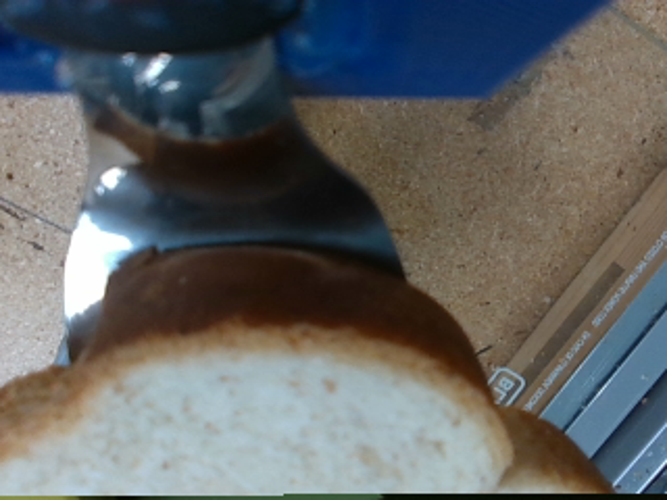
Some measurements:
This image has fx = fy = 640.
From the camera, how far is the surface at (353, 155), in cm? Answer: 25.7cm.
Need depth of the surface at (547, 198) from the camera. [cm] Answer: 26.8cm.
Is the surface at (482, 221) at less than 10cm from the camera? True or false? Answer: False.
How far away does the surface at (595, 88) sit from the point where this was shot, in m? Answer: 0.253m.
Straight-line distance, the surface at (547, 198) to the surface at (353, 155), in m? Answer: 0.084m.
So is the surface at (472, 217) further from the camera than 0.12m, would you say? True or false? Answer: True.
